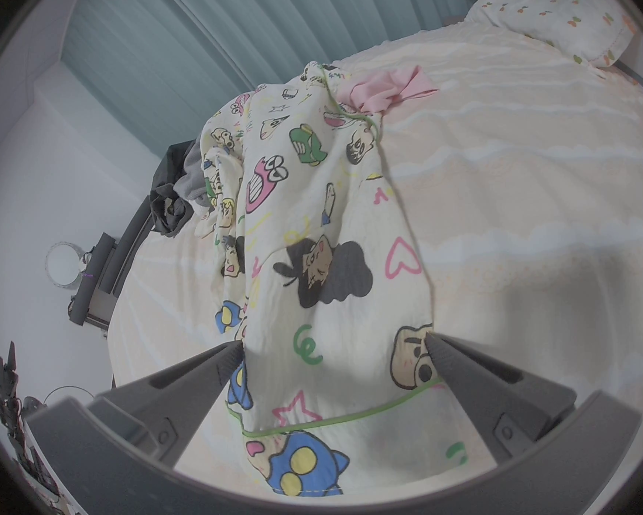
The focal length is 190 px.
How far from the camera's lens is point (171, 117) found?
126.8 centimetres

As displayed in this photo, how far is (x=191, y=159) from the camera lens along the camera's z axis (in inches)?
12.95

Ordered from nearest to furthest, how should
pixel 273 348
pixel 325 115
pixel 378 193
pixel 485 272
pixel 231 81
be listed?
1. pixel 485 272
2. pixel 273 348
3. pixel 378 193
4. pixel 325 115
5. pixel 231 81

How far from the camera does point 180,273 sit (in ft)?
0.858

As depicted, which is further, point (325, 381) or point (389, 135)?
point (389, 135)

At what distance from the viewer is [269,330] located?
0.313 feet

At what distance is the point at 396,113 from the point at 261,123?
0.162 m

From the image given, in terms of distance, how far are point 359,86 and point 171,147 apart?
550 mm

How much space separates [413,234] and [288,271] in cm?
7.0

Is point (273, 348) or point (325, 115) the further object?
point (325, 115)

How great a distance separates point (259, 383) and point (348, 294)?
6.8cm

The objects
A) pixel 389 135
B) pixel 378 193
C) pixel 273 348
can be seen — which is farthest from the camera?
pixel 389 135

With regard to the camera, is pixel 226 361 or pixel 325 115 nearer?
pixel 226 361

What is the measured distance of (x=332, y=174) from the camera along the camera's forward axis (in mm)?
148

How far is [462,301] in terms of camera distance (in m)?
0.069

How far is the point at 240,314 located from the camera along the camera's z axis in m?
0.131

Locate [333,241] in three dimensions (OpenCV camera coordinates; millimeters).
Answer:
(8, -10, 123)

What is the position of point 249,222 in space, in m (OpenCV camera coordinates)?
(-0.049, -0.023, 0.123)

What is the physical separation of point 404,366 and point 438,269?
46 mm

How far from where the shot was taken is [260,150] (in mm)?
159

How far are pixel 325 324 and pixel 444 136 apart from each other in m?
0.172

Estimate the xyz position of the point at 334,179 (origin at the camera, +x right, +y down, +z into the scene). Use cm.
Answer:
(1.0, -6.2, 14.5)

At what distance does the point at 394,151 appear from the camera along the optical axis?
0.143m
